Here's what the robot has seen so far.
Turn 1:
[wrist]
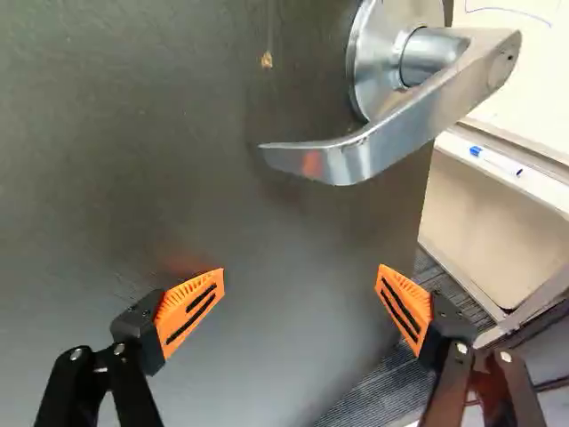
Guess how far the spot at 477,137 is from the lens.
Looks like 0.526 m.
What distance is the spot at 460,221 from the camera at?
0.833 m or so.
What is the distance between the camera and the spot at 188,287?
Maybe 0.146 m.
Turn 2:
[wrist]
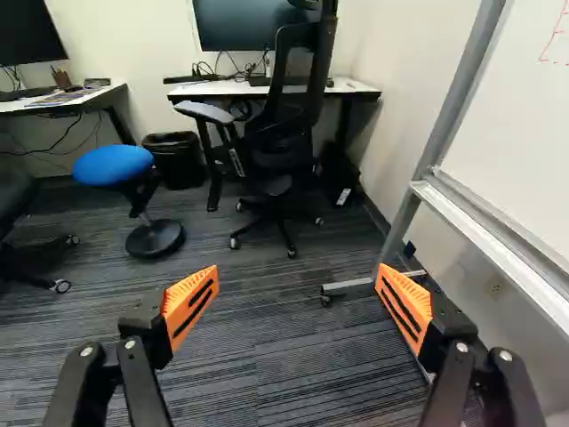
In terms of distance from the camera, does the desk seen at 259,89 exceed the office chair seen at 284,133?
yep
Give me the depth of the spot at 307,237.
Estimated at 1.415 m.
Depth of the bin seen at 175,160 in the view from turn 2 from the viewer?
1.641 m or so.
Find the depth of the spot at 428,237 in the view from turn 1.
About 1.044 m from the camera.
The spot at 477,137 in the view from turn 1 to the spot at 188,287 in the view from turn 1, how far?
Around 0.709 m.
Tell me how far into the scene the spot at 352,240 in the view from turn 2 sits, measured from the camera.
The spot at 352,240 in the view from turn 2 sits about 1.396 m away.
